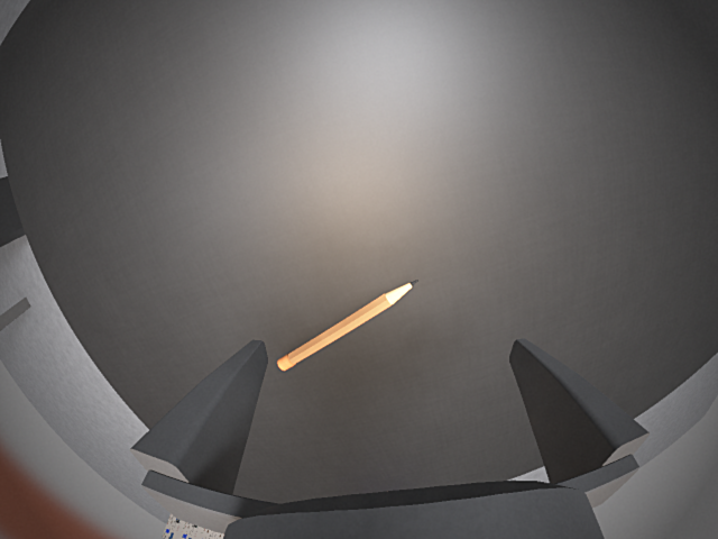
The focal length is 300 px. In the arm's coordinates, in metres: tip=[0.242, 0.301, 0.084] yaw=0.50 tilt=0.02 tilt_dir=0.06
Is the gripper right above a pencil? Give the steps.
Pencil: at (343, 326)
Where the gripper would land: (379, 260)
Offset right in the picture ≈ -0.026 m
Offset up in the picture ≈ -0.047 m
Picture right, in the arm's axes = (cos(yaw), sin(yaw)) = (cos(0.50), sin(0.50)) = (0.878, 0.479)
Picture up, in the arm's axes = (-sin(yaw), cos(yaw)) = (-0.479, 0.878)
Move = offset right × picture right + offset up × picture up = -0.026 × (0.878, 0.479) + (-0.047) × (-0.479, 0.878) = (0.000, -0.054) m
New position = tip + move = (0.242, 0.301) + (0.000, -0.054) = (0.242, 0.247) m
Length of the move = √(0.000² + (-0.054)²) = 0.054 m
Lined up (within 0.02 m)? 0.054 ≥ 0.02, so no
